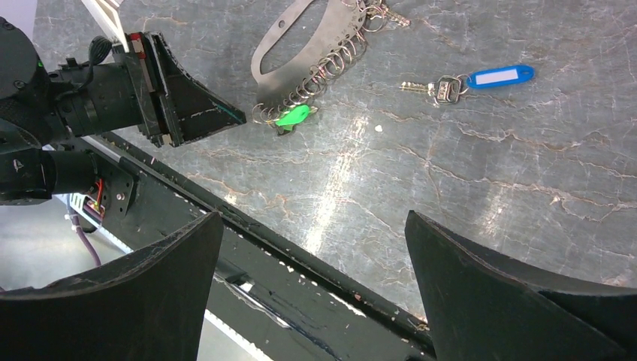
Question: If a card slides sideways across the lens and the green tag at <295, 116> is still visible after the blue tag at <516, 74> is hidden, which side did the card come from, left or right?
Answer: Right.

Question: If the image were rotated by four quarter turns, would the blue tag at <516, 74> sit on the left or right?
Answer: Right.

